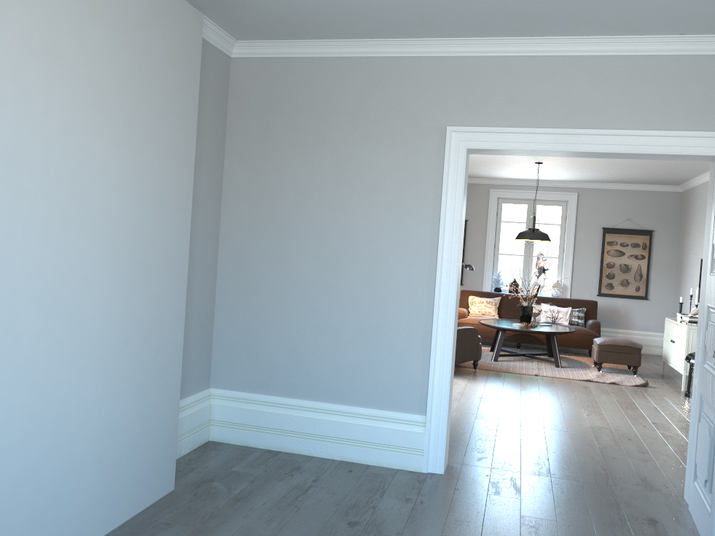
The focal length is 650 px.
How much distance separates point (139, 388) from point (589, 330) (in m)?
7.82

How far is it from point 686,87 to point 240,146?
2825 millimetres

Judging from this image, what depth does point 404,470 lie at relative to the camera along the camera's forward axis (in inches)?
163

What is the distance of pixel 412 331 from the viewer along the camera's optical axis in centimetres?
417

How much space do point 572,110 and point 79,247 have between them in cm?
288

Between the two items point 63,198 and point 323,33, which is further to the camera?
point 323,33

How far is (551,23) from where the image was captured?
11.9 feet

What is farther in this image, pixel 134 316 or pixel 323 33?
pixel 323 33

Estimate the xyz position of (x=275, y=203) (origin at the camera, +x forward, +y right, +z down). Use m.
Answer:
(4.39, -0.56, -0.44)

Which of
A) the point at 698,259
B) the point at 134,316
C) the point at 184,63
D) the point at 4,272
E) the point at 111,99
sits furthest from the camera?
the point at 698,259

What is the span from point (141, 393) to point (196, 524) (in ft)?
2.27

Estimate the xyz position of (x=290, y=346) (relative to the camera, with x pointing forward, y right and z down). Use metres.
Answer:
(4.38, -0.45, 0.53)

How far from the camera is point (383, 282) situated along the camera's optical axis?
13.8ft

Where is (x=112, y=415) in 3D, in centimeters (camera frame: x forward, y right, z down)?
(298, -112, 68)

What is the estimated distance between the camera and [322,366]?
4323 millimetres

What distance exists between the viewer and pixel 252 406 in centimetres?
442

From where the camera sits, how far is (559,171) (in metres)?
9.56

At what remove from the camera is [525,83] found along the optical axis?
3.97m

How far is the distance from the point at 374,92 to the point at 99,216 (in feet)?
6.87

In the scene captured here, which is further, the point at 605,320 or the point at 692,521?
the point at 605,320

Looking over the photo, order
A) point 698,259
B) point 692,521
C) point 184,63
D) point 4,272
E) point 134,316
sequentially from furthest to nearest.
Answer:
point 698,259 → point 692,521 → point 184,63 → point 134,316 → point 4,272

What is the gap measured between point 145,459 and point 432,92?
273 centimetres

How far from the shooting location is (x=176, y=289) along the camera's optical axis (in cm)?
345
